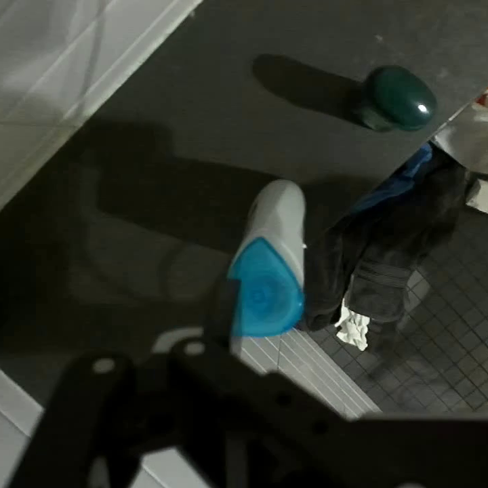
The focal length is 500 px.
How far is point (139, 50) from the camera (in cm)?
39.0
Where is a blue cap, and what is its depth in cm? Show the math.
Location: (272, 292)
Endpoints: (261, 237), (270, 335)
Apparent span = √((270 - 261)² + (335 - 237)²) = 98 px
Actual span ≈ 4.7 cm
Depth = focal length · actual span / apparent span = 500 · 4.7 / 98 = 24.0 cm
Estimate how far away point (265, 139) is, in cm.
42.0
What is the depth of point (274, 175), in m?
0.427
